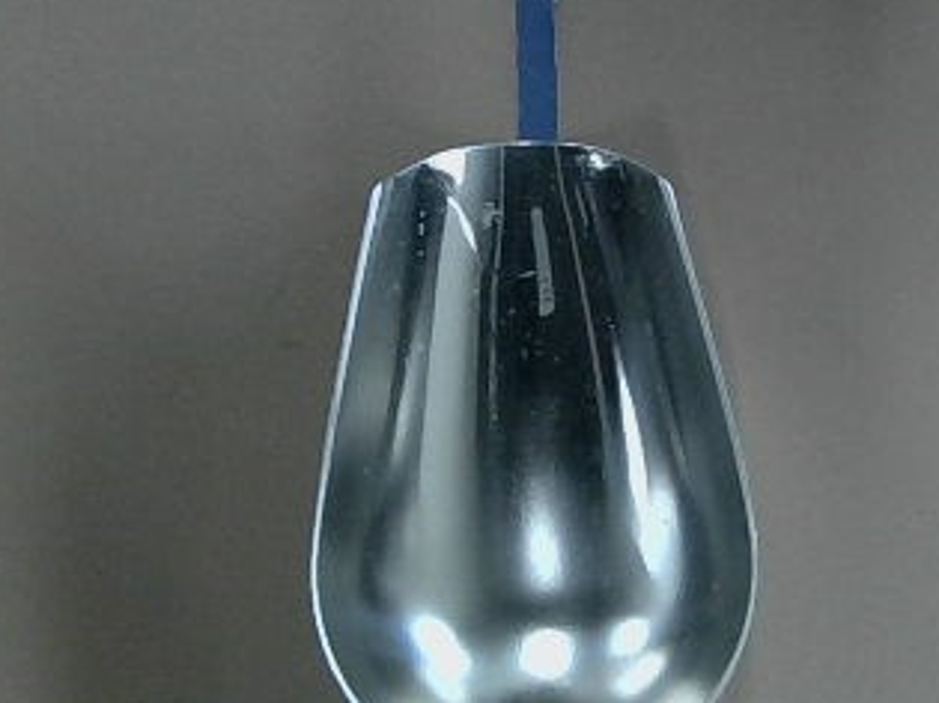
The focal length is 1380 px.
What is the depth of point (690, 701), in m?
0.31
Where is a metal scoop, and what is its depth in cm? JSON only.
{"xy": [535, 549], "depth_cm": 30.7}
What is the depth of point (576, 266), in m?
0.32
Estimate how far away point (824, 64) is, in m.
0.34
